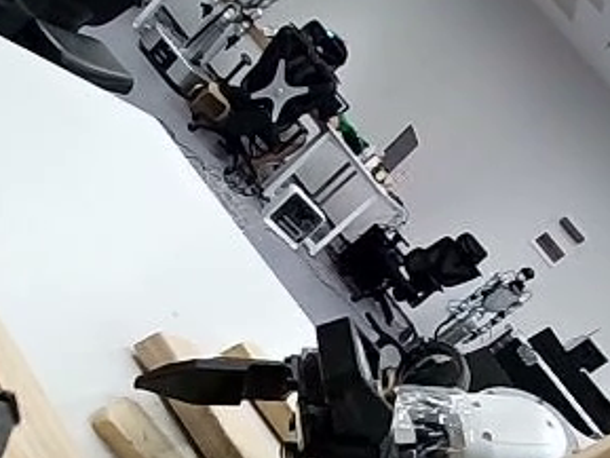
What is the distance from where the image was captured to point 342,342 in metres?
0.282

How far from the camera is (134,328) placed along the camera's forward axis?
380 mm

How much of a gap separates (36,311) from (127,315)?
2.94 inches

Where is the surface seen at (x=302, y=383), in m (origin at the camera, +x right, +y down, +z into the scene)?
(-0.001, 0.076, 0.307)

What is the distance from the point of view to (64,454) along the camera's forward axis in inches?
8.41

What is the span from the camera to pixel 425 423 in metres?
0.300

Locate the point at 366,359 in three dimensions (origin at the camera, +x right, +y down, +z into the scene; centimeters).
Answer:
(2.8, 5.9, 28.5)

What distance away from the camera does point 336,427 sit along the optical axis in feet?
0.923

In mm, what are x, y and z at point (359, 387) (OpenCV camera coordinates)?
(25, 71, 281)

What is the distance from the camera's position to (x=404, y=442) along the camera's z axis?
0.293 m

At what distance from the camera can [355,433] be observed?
0.280 metres

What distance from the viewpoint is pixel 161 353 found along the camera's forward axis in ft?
1.181

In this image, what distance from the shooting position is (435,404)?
30.9 centimetres
